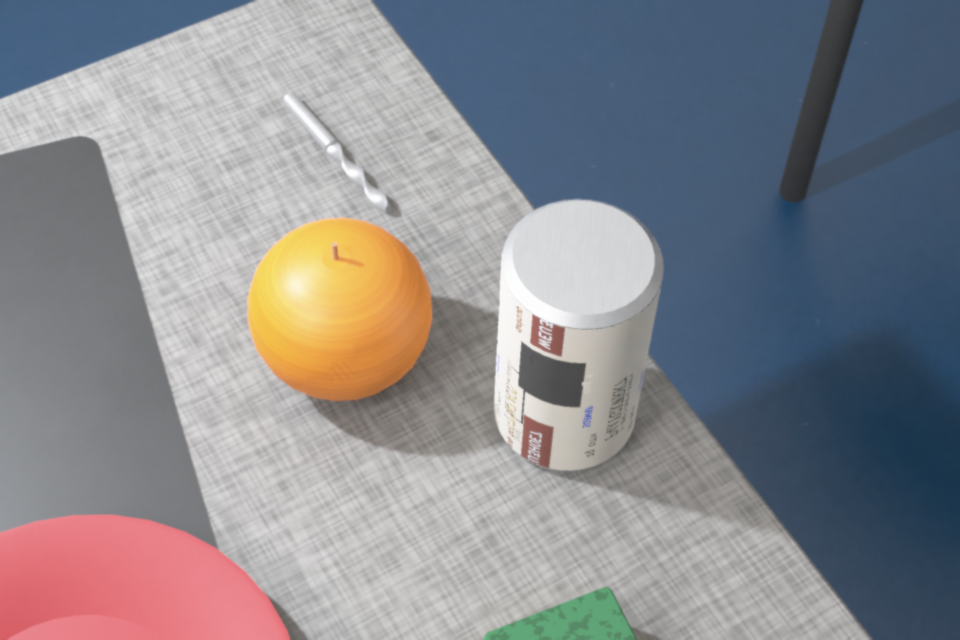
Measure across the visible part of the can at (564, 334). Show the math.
Physical size ≈ 6.4 cm
Edge pixels: (498, 331), (650, 339)
Apparent size = √((650 − 498)² + (339 − 331)²) = 152 px
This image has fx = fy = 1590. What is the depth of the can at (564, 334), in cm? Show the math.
Depth = focal length × physical size / apparent size = 1590 × 6.4 / 152 = 66.9 cm
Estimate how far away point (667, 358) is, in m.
1.496
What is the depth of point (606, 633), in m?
0.650
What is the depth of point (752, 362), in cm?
149.5
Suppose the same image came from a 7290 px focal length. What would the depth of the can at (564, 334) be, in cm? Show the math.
Depth = focal length × physical size / apparent size = 7290 × 6.4 / 152 = 306.9 cm
